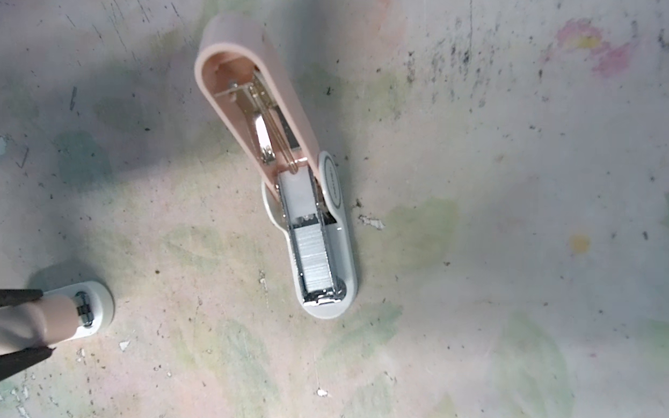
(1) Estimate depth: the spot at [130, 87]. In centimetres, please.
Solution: 19.7
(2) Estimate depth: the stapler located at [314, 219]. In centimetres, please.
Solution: 15.1
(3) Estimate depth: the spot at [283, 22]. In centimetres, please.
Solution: 17.7
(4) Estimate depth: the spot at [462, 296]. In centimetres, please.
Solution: 15.1
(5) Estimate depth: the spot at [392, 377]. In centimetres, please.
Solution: 15.6
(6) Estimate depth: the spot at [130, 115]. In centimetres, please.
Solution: 19.6
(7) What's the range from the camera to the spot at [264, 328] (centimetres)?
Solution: 17.2
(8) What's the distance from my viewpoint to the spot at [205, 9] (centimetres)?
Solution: 18.7
